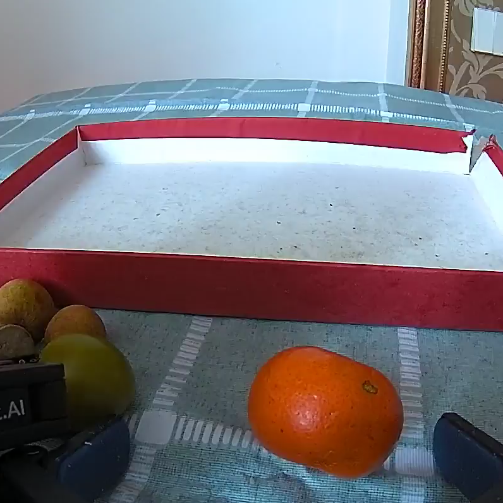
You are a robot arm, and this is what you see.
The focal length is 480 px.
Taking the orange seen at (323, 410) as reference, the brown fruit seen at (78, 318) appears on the left side in the photo.
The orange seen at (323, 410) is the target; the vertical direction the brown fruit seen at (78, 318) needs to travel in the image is down.
